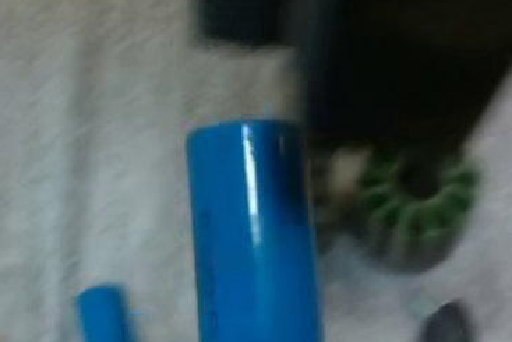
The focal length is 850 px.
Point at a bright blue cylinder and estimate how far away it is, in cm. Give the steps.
Position in the image: (256, 314)
Edge pixels: (200, 335), (321, 326)
Size in pixels = √((321 − 200)² + (335 − 326)²) = 121 px
Actual size ≈ 1.4 cm
Distance from the camera = focal length × actual size ÷ size in pixels = 850 × 1.4 ÷ 121 = 9.8 cm
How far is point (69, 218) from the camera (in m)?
0.33
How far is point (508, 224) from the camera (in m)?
0.31
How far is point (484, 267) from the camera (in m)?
0.31
